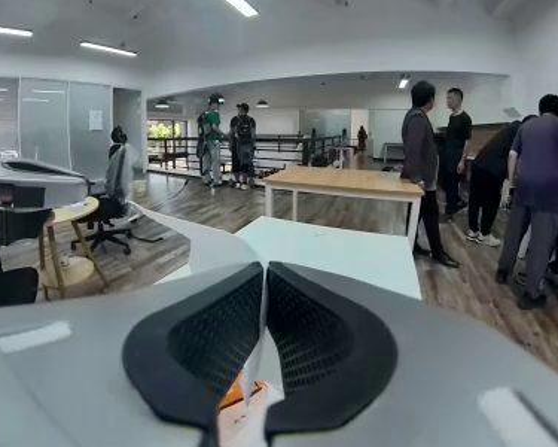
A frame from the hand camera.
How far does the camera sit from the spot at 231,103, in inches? Close to 181.8 inches.
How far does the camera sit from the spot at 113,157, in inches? Close to 67.4 inches.
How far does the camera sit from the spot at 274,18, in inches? Close to 102.0 inches.
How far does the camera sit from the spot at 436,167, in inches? Close to 56.1 inches.
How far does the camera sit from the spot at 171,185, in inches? Close to 157.8 inches.
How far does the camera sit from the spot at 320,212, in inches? Close to 112.3 inches.
